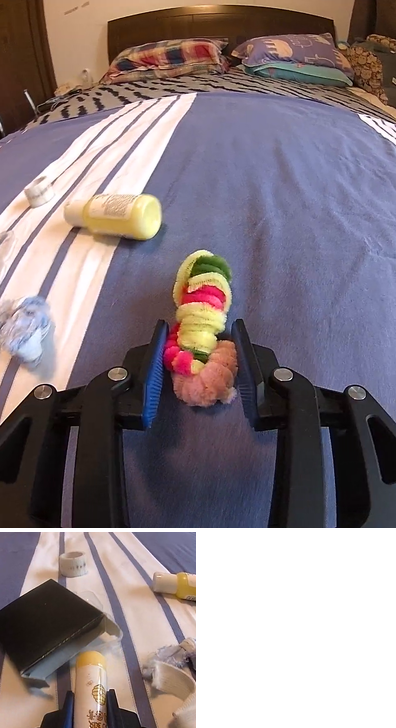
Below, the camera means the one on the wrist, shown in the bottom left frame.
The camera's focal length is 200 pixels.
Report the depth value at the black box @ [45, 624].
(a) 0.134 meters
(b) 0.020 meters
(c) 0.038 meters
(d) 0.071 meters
a
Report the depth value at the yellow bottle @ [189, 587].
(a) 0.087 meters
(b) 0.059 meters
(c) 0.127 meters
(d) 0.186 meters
d
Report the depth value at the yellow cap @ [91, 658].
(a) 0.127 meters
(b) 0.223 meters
a
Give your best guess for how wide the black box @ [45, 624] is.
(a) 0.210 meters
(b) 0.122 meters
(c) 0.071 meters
c
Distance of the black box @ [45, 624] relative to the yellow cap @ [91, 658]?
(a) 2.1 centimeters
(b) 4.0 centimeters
b
